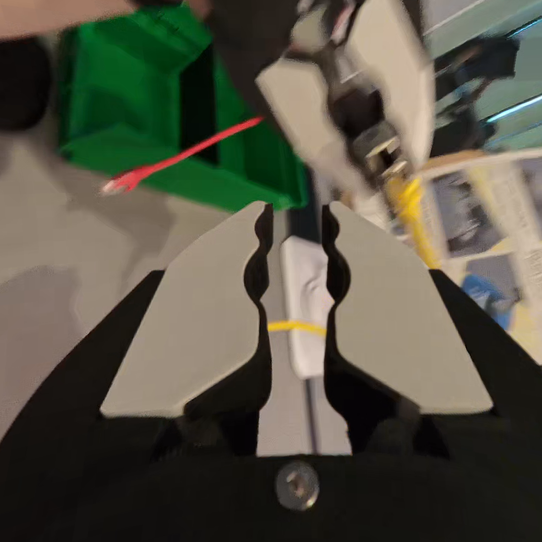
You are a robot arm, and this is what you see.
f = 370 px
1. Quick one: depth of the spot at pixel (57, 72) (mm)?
Close to 385 mm.
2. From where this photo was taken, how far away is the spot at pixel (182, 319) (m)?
0.085 m from the camera.
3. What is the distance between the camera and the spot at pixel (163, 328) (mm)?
83 mm, roughly.
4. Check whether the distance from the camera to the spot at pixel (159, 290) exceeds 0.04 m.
Yes
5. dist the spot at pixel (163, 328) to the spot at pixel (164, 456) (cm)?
Best guess: 2.5 cm.
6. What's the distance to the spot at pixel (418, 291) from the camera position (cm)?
Maybe 8.7 cm.
